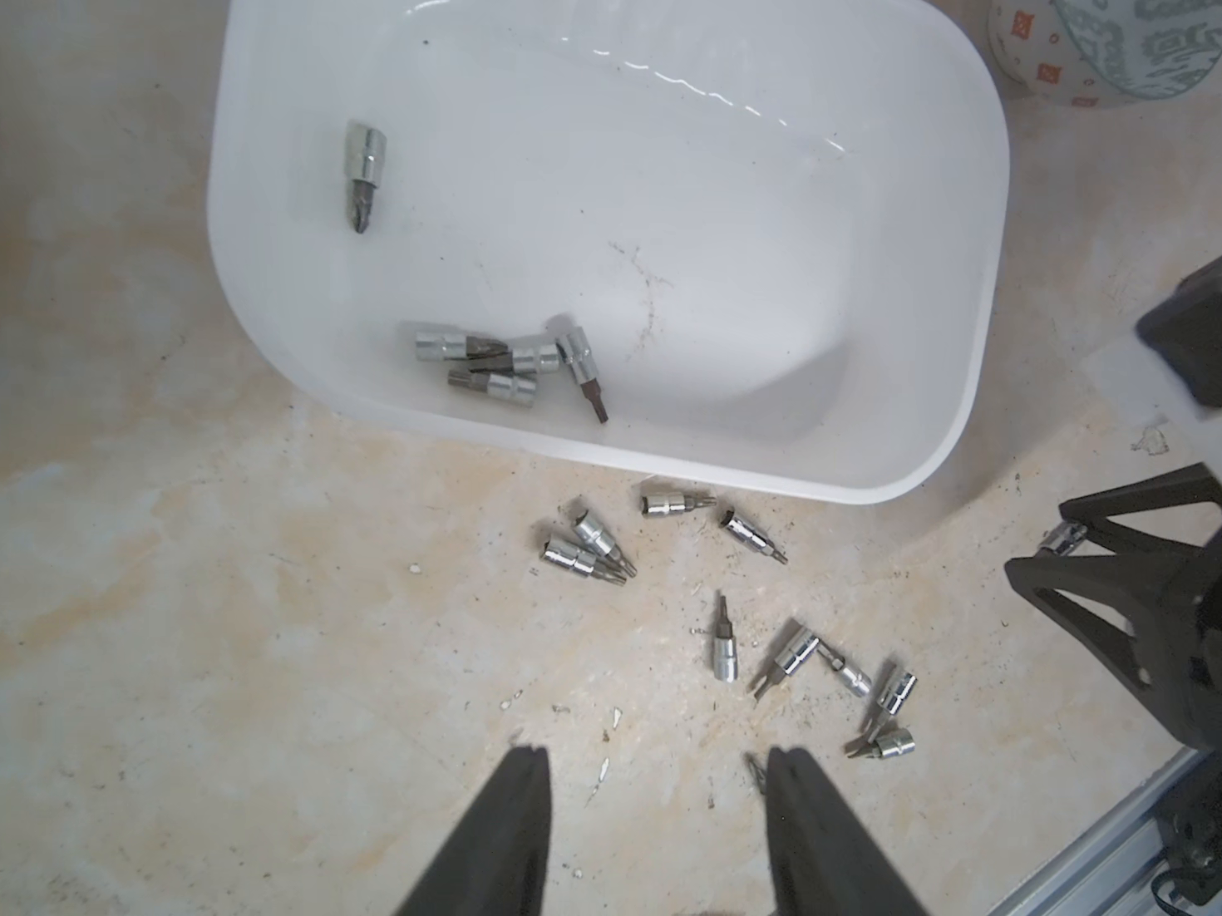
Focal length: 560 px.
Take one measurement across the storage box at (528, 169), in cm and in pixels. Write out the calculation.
Real span ≈ 25.5 cm
Endpoints: (215, 121), (1002, 243)
Span in the image = √((1002 − 215)² + (243 − 121)²) = 796 px
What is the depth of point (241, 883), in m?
0.204
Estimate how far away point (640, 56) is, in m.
0.228
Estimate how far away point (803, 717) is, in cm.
26.6
